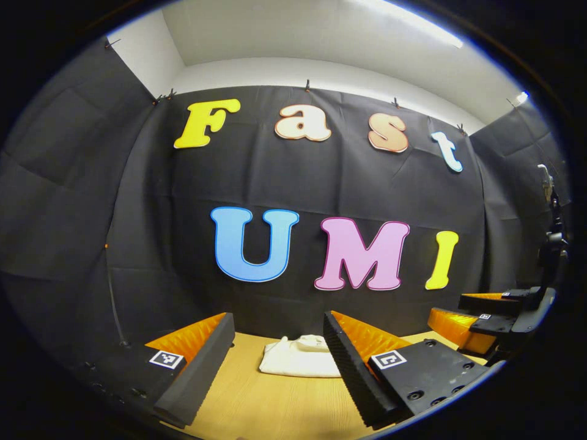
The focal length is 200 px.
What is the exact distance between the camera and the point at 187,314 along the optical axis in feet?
2.407

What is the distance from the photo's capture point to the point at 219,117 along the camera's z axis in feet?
2.428

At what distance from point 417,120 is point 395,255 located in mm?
782

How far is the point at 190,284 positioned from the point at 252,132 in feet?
2.627

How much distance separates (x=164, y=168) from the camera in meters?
0.741

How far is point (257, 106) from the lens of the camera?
0.744 m

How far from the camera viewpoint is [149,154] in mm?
717

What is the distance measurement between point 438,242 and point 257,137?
3.080 feet

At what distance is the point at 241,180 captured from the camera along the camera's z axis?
2.402 ft

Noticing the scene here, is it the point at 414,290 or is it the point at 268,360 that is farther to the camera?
the point at 414,290

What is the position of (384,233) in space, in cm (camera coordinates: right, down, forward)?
(35.3, 5.8, 69.9)

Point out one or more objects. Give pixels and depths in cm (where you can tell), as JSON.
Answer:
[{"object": "wooden table", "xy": [262, 403]}, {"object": "white garment", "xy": [298, 357], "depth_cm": 56.4}]

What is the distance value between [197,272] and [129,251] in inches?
13.33

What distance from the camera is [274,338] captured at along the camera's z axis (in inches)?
28.92

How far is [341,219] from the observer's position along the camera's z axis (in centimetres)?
71.0

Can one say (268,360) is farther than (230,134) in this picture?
No

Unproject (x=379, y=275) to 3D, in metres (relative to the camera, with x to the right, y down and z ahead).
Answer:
(0.345, 0.248, 0.695)
